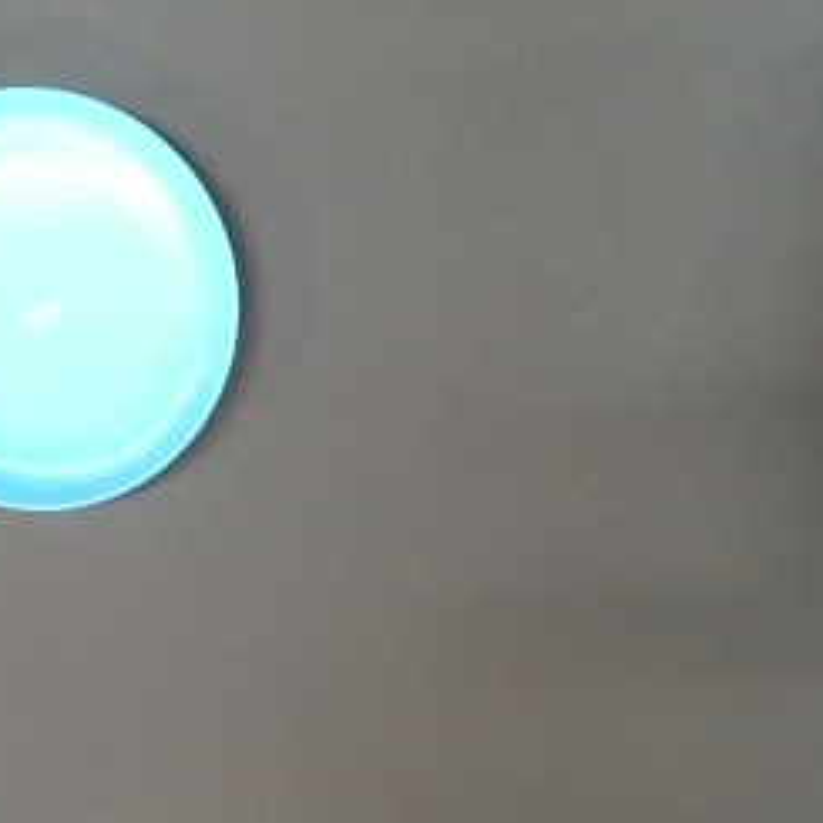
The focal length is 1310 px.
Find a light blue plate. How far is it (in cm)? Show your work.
Position in the image: (31, 270)
Edge pixels: (33, 89), (33, 508)
Size in pixels = 508 - 89 = 419 px
Real size ≈ 18.4 cm
Depth = focal length * real size / size in pixels = 1310 * 18.4 / 419 = 57.5 cm
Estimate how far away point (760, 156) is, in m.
0.562
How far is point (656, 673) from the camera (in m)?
0.618
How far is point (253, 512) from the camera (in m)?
0.611
